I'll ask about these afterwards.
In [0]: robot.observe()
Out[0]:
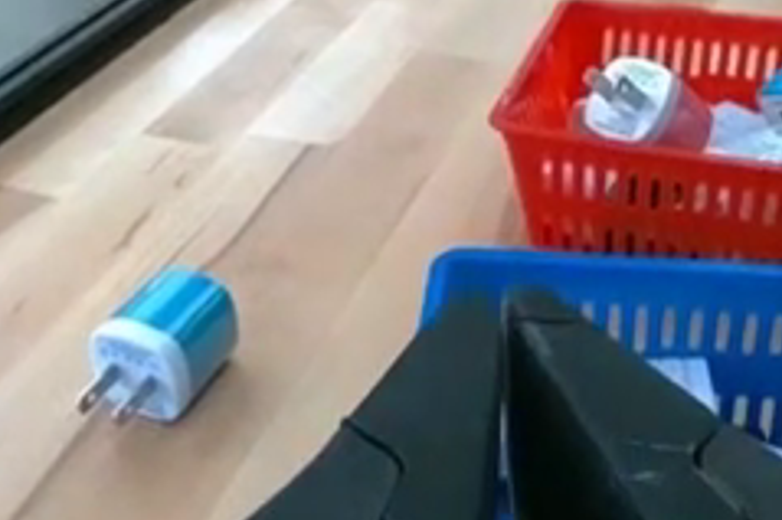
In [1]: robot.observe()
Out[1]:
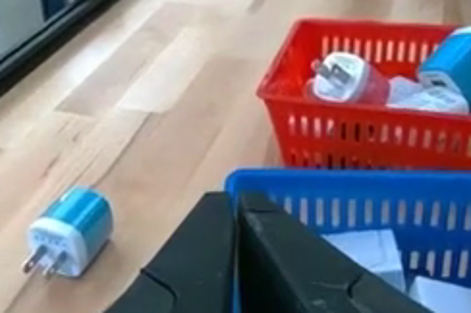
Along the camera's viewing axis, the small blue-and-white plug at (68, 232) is 30.3 cm out.
